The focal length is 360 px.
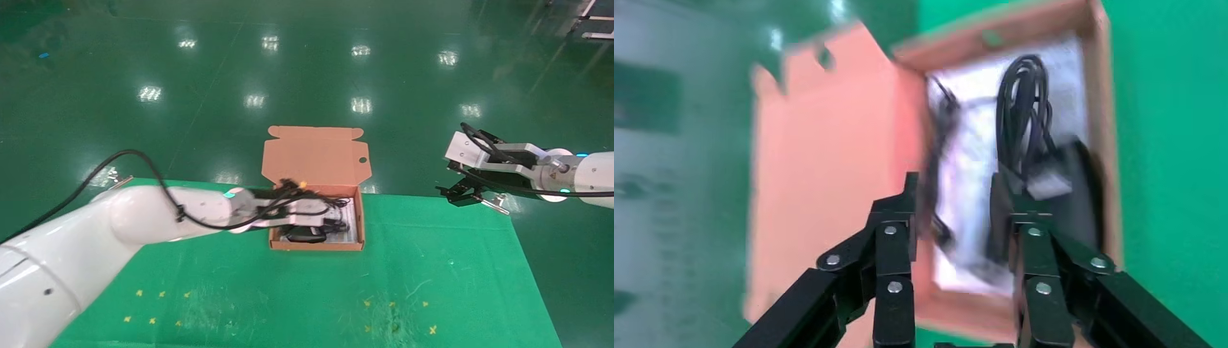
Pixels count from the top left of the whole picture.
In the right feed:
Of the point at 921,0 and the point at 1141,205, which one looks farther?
the point at 921,0

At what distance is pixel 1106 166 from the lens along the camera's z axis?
0.233 metres

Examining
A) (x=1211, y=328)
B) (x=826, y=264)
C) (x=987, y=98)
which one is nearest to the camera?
(x=826, y=264)

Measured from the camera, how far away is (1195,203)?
224 millimetres

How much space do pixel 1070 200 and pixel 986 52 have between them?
14.4cm

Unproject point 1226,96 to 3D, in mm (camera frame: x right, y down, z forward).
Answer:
(194, -49, 216)

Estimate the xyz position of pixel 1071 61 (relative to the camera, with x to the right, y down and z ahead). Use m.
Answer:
(0.116, -0.086, 0.268)

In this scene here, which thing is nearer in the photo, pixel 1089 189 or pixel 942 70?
pixel 1089 189

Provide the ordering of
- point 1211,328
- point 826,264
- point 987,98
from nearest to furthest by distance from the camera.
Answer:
point 826,264, point 1211,328, point 987,98

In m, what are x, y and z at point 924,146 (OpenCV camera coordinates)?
(0.004, -0.024, 0.326)

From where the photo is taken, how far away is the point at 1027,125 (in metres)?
0.255

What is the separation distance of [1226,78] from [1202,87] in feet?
0.044

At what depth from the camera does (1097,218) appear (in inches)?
8.99

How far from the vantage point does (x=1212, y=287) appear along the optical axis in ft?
0.709

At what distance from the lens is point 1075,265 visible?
0.344ft

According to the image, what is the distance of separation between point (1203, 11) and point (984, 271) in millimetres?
241

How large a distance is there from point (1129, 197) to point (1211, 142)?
0.060m

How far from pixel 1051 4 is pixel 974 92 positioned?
9.4 centimetres

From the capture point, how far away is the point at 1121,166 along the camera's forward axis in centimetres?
25.2

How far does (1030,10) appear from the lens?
9.86 inches

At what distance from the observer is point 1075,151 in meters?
0.243

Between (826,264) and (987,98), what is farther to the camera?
(987,98)

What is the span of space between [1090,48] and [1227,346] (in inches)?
8.47
